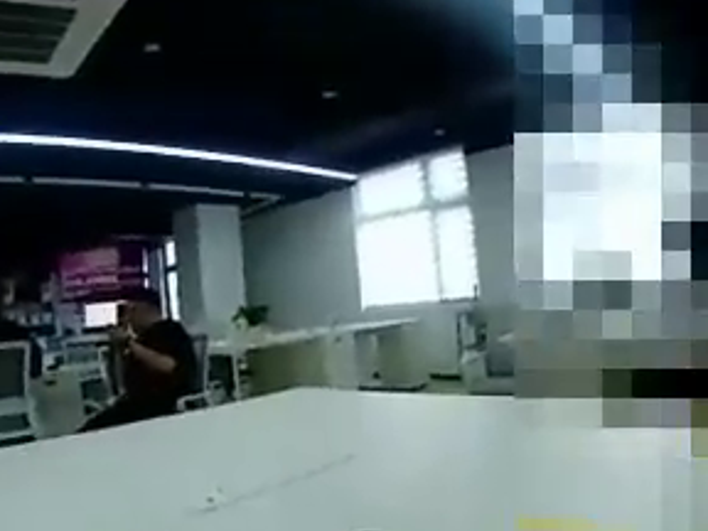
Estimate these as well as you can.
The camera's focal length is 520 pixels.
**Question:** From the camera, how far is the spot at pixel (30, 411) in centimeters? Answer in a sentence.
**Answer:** The depth is 230 cm.

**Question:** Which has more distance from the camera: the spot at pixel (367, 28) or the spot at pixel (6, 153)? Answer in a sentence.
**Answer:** It's the spot at pixel (6, 153).

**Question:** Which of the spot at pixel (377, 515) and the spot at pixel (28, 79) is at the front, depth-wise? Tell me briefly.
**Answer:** Closer: the spot at pixel (377, 515)

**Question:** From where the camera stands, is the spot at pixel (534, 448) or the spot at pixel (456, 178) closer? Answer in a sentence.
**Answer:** It looks like the spot at pixel (534, 448) is nearer.

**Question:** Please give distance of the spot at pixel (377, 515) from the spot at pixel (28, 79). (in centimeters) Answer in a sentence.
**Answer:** The distance is about 342 cm.

